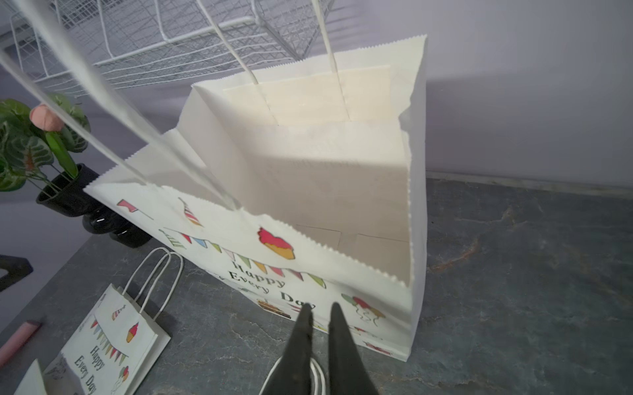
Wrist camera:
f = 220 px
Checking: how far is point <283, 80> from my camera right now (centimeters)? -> That's 15.6 centimeters.
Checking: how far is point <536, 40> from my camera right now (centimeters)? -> That's 21.1 centimeters.
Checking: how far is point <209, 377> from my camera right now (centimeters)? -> That's 31.2 centimeters.
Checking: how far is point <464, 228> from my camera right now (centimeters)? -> That's 32.3 centimeters.
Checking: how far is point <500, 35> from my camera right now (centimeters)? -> That's 21.9 centimeters.
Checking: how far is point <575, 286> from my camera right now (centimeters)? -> That's 25.0 centimeters.
